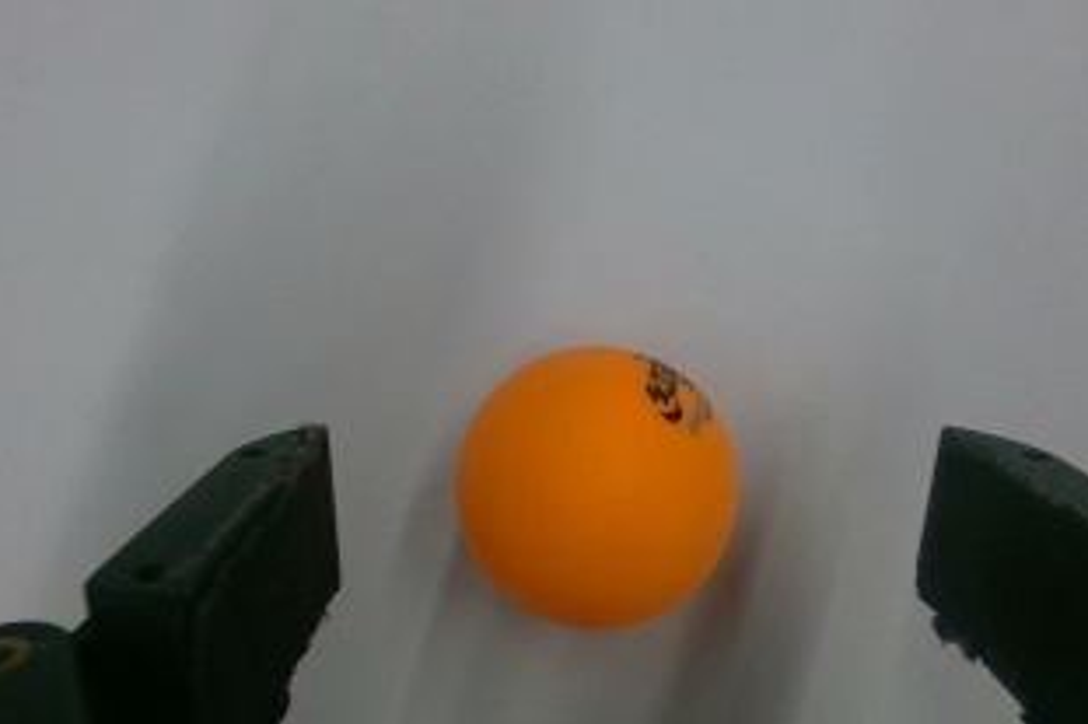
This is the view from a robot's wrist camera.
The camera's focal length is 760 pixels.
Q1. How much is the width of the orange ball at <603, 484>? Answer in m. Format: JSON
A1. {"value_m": 0.040}

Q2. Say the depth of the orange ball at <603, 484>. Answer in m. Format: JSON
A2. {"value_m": 0.100}

